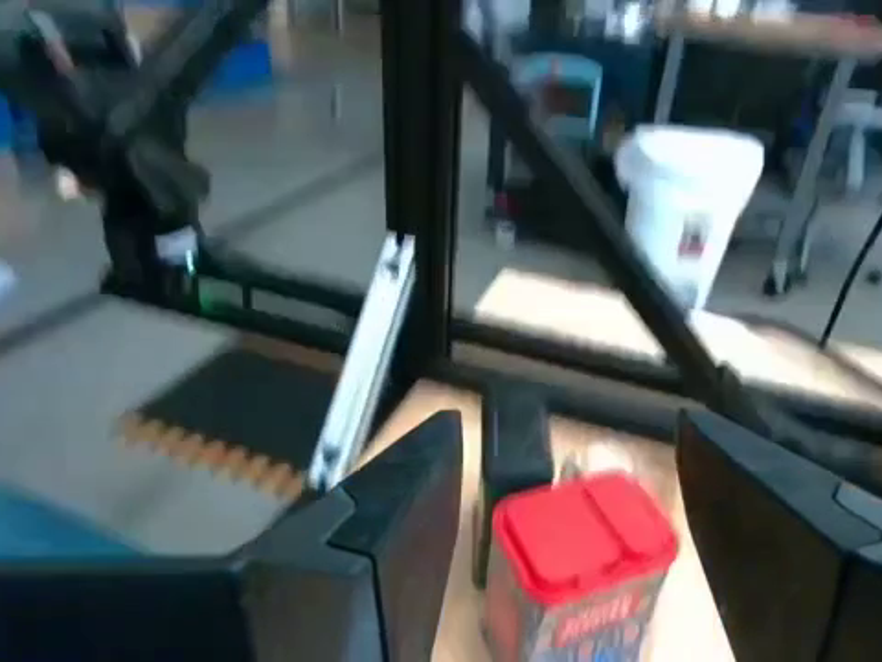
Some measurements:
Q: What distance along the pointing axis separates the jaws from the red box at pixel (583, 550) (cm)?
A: The red box at pixel (583, 550): 8.0cm.
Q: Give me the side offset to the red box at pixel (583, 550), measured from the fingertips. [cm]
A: 1.6cm to the right, roughly.
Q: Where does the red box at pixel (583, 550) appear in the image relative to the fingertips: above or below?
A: The red box at pixel (583, 550) appears below the fingertips in the image.
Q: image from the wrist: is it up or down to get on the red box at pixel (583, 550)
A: The answer is down.
